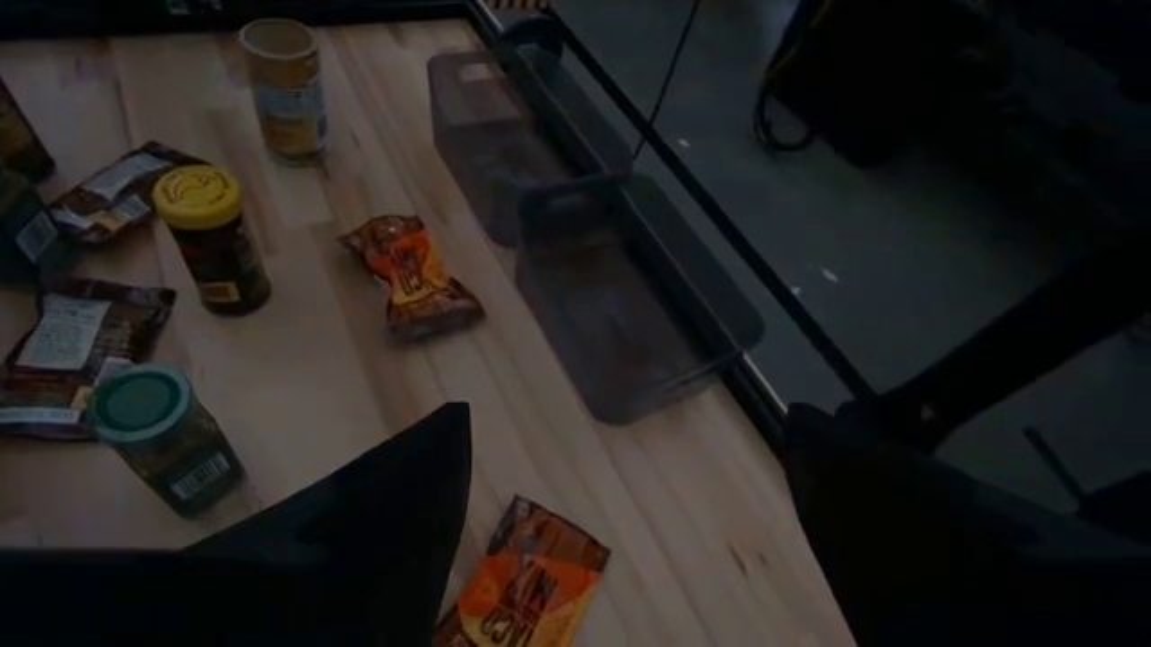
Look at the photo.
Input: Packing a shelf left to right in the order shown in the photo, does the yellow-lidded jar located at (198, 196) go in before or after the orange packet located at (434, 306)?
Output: before
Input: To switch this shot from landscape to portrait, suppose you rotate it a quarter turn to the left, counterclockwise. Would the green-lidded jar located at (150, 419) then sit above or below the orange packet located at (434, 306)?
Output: below
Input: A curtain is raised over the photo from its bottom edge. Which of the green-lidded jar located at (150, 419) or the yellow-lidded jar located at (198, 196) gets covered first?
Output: the green-lidded jar
